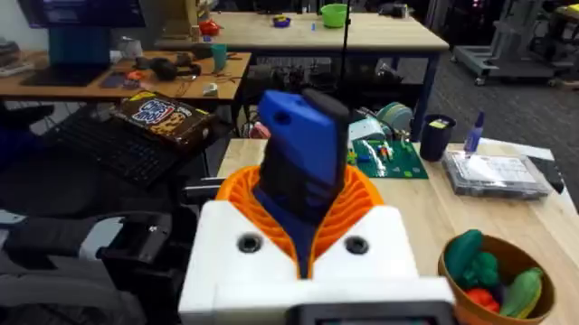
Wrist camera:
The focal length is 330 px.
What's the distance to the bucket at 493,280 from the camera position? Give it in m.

0.459 m from the camera.

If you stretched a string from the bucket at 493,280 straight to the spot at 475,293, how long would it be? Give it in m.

~0.032 m

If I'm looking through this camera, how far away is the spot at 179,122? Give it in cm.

85.6 cm, roughly.

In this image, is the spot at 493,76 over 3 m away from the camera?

Yes.

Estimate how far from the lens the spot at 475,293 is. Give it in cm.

Depth: 45.6 cm.

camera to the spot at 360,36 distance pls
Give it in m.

Around 2.275 m.

